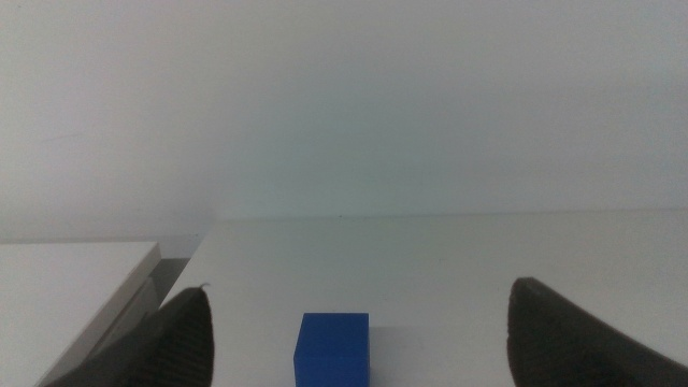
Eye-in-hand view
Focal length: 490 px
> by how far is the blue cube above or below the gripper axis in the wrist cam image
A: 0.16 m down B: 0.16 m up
A: 0.16 m down
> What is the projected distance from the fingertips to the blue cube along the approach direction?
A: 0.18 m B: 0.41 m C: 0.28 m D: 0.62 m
A: 0.18 m
